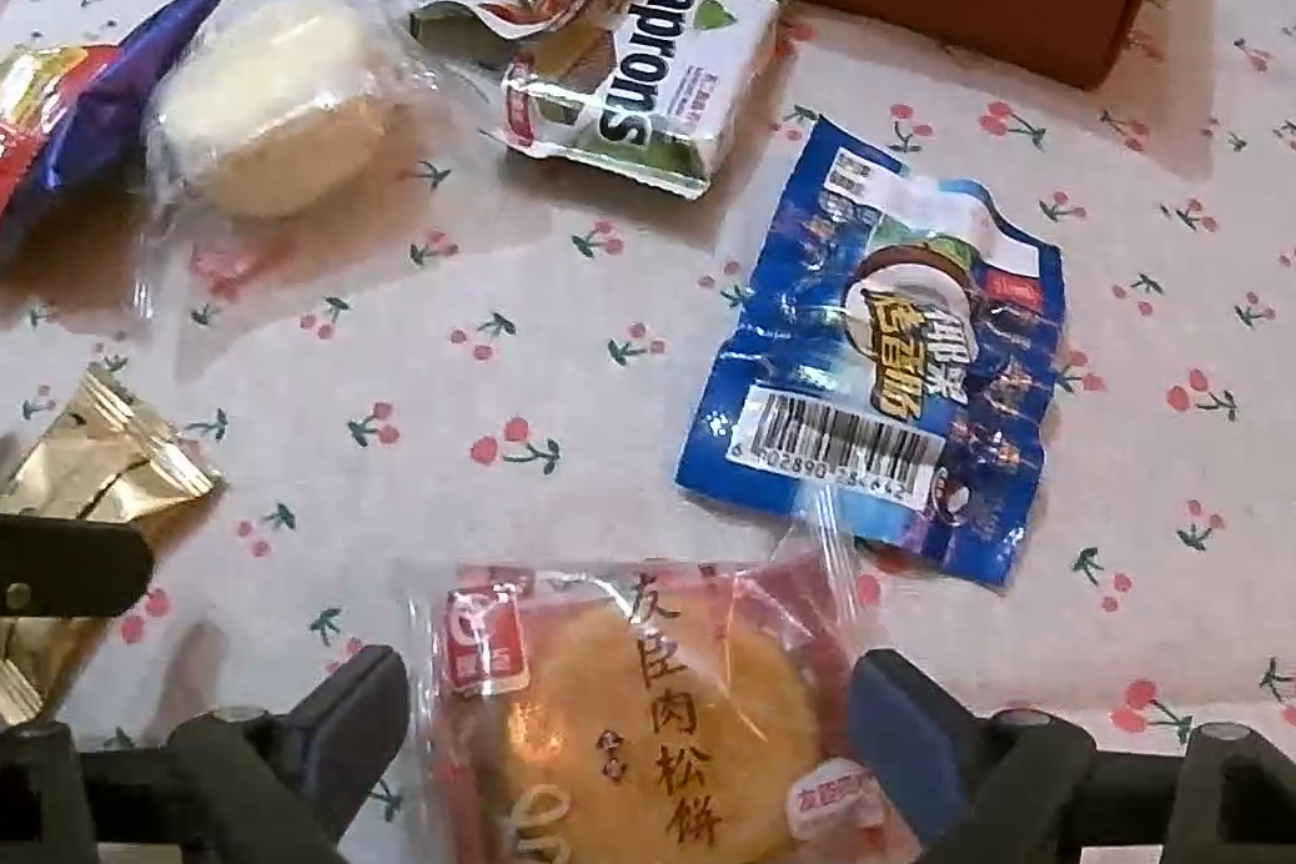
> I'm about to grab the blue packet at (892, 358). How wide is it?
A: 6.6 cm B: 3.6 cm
A: 6.6 cm
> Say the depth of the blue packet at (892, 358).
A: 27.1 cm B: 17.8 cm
B: 17.8 cm
